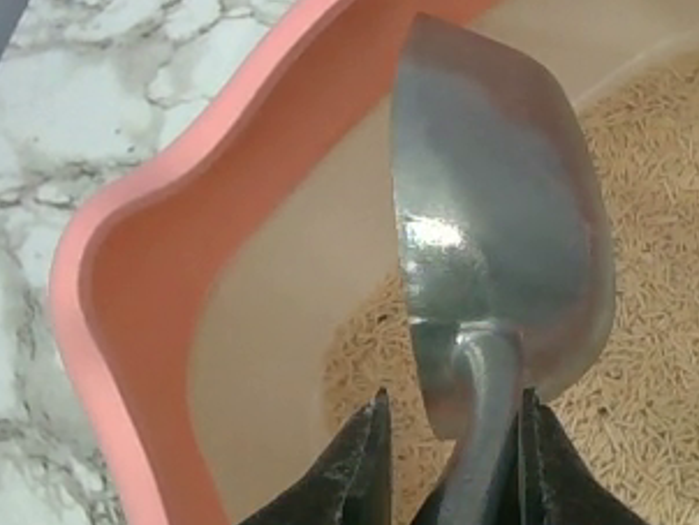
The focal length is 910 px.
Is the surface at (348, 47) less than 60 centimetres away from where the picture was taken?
Yes.
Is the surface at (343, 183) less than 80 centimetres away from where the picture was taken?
Yes.
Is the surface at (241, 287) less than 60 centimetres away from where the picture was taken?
Yes.
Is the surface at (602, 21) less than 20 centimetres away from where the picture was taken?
No.
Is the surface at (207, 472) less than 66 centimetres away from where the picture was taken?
Yes.
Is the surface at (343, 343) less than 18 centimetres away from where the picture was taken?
No.
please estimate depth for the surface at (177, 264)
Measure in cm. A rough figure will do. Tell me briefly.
Approximately 27 centimetres.
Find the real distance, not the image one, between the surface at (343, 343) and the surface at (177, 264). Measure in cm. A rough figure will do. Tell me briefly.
I'd say 12 centimetres.
